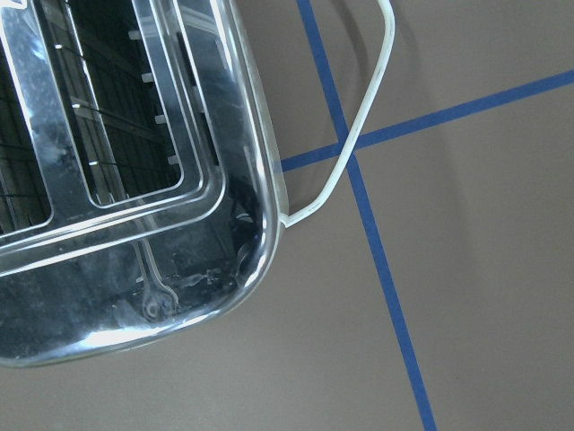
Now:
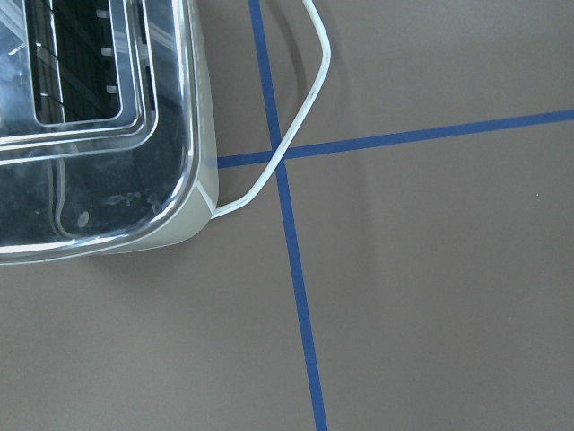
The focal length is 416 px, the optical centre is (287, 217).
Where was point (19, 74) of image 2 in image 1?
[63, 152]
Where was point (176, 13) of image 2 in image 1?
[224, 42]
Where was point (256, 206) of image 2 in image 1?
[329, 206]
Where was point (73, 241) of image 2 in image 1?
[158, 328]
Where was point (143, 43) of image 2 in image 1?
[193, 85]
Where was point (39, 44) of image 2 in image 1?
[76, 105]
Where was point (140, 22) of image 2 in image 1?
[184, 60]
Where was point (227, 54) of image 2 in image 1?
[273, 40]
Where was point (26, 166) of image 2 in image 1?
[92, 257]
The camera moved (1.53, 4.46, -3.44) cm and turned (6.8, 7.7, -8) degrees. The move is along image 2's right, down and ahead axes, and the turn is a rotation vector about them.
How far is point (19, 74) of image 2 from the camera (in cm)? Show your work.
In image 1: (63, 152)
Lens distortion: small
Without the rotation = (63, 152) rotated by (-6.8, -7.7, 8) degrees = (-1, 162)
Parallax in y = 162 − 74 = 88 px
Pixels from centre = 162 − 217 = -55 px
Depth = (focal length × move down − pixels from centre × move ahead) ÷ parallax = (416 × 4.46 − (-55) × (-3.44)) ÷ 88 = (1855.36 − 189.2) ÷ 88 = 1666.16 ÷ 88 = 18.9 cm
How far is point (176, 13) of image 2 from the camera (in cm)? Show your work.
In image 1: (224, 42)
Lens distortion: small
Without the rotation = (224, 42) rotated by (-6.8, -7.7, 8) degrees = (191, 83)
Parallax in y = 83 − 13 = 70 px
Pixels from centre = 83 − 217 = -134 px
Depth = (focal length × move down − pixels from centre × move ahead) ÷ parallax = (416 × 4.46 − (-134) × (-3.44)) ÷ 70 = (1855.36 − 460.96) ÷ 70 = 1394.4 ÷ 70 = 19.9 cm
